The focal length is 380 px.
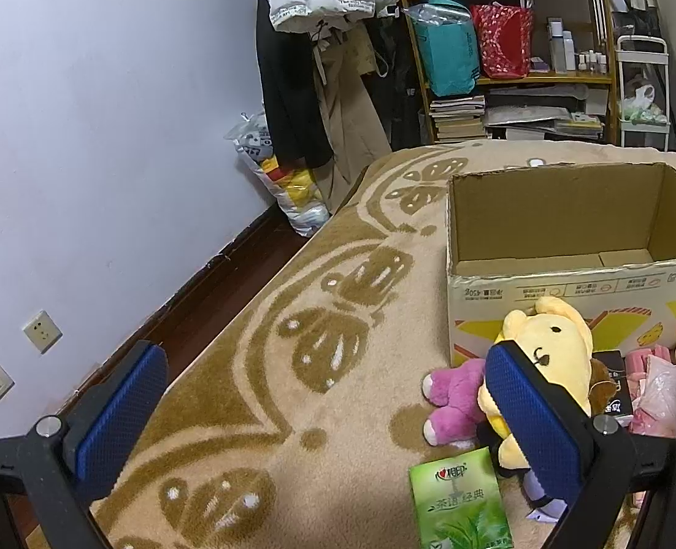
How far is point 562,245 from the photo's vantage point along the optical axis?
355 mm

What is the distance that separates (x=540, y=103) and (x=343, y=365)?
1212 millimetres

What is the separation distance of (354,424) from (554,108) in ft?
4.15

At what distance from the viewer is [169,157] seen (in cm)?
104.2

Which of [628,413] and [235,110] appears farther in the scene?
[235,110]

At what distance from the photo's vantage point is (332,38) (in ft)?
3.34

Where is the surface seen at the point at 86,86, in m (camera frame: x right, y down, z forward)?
(-0.678, -0.487, 0.759)

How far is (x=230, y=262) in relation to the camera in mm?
1311

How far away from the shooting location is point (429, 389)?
0.910ft

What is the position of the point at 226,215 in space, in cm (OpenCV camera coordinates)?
(-39.3, -20.4, 128.9)

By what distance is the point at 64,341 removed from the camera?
83.3 centimetres

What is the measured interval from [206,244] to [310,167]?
17.35 inches

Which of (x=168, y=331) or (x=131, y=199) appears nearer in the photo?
(x=131, y=199)

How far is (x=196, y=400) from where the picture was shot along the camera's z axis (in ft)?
1.14

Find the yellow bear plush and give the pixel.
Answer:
[547, 375]

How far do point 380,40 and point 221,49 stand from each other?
572 millimetres

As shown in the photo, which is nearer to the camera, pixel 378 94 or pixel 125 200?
pixel 125 200

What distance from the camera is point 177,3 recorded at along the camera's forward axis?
90.8cm
